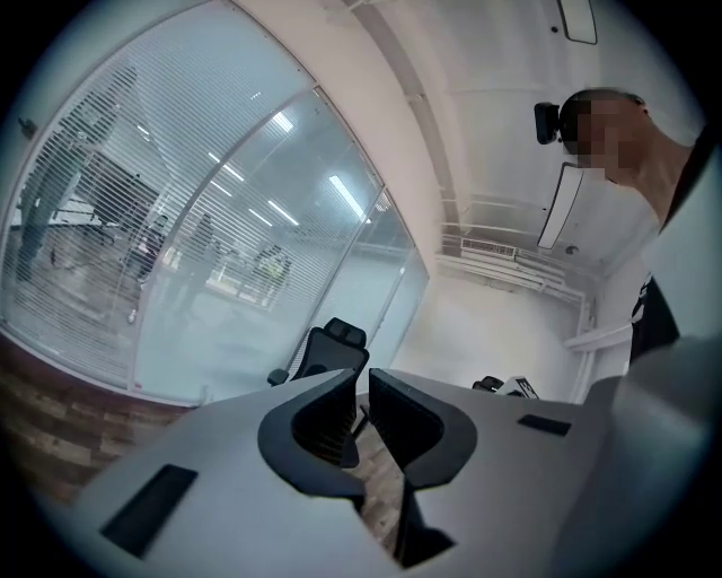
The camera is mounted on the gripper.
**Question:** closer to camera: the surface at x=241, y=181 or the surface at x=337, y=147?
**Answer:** surface at x=241, y=181

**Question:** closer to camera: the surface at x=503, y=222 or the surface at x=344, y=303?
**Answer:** surface at x=344, y=303

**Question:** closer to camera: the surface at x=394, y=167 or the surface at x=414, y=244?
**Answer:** surface at x=394, y=167

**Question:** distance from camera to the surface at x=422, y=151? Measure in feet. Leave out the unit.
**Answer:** 5.8

